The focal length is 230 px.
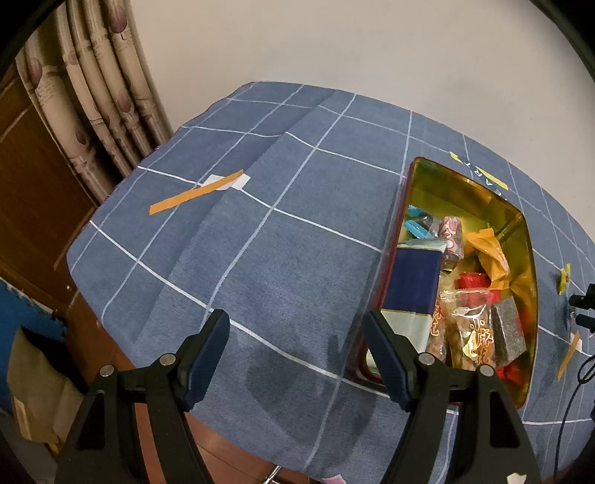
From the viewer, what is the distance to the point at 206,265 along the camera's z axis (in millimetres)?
200

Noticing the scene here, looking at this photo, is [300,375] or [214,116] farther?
[214,116]

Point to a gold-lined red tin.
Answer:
(521, 231)

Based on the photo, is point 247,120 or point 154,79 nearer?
point 247,120

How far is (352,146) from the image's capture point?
0.30 metres

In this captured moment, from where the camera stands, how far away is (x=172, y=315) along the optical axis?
181 millimetres

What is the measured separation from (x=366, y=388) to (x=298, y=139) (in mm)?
310

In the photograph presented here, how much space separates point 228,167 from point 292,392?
0.27 meters

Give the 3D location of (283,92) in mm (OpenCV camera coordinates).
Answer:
(-28, -346, 409)

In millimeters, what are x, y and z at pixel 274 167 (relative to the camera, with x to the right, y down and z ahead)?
(-27, -105, 269)

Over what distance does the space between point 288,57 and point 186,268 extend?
1.656 ft

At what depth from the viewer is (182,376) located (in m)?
0.06

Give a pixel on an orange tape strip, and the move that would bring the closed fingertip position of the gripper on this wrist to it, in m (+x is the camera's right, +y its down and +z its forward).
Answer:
(193, 196), offset (-0.128, -0.106, 0.130)

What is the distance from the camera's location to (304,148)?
29.4 centimetres

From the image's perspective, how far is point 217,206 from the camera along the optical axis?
22.8 centimetres

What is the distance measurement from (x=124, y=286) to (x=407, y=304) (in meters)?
0.28

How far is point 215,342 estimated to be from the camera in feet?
0.30

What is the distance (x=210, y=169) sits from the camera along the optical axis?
0.934ft

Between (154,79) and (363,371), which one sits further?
(154,79)
